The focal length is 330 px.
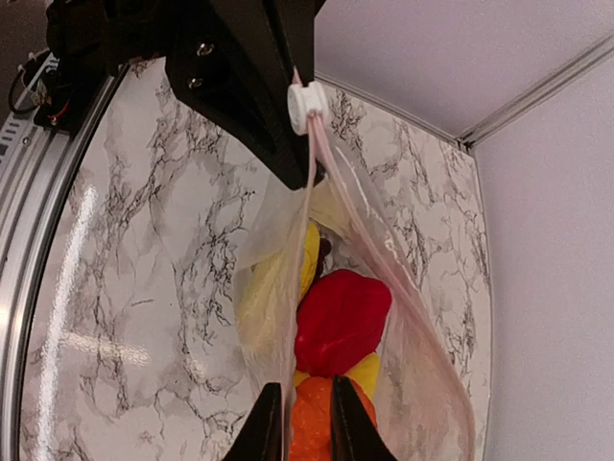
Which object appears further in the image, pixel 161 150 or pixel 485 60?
pixel 485 60

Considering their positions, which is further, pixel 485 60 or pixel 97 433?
pixel 485 60

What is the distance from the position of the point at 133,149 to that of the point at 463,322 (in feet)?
1.88

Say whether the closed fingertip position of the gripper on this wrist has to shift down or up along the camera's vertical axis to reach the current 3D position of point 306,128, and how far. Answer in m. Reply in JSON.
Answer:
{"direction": "up", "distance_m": 0.083}

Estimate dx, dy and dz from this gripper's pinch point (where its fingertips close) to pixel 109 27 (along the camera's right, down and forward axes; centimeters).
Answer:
(-7.5, -12.9, 0.4)

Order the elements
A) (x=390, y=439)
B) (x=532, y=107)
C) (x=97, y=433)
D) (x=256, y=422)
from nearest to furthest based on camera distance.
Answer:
(x=256, y=422), (x=97, y=433), (x=390, y=439), (x=532, y=107)

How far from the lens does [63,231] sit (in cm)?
30.8

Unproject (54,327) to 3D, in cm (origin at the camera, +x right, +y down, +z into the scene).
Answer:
(-26.1, 10.6, 27.4)

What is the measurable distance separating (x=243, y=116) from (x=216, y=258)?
27.4 cm

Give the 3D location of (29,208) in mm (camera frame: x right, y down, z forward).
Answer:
(-314, -22, 296)

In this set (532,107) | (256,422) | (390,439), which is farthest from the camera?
(532,107)

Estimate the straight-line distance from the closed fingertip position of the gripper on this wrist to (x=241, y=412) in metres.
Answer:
0.29

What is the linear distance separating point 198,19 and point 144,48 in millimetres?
36

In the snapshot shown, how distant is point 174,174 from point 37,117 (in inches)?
8.16

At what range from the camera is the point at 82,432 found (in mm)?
250

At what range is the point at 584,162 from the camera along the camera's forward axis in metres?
0.44

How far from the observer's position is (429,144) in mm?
614

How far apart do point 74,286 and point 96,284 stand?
1.04 inches

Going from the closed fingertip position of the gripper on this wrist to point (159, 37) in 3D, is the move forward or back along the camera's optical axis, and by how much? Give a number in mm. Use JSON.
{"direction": "forward", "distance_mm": 20}

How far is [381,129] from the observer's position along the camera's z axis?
0.57m

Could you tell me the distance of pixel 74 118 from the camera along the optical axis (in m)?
0.34

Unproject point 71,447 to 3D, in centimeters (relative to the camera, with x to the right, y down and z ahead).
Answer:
(-24.2, 23.2, 23.8)

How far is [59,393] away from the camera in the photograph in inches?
9.99

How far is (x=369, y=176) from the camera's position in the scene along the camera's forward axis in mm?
514

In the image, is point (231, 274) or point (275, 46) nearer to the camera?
point (275, 46)

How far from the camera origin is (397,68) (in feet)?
1.91

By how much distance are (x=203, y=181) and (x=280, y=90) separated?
12.60 inches
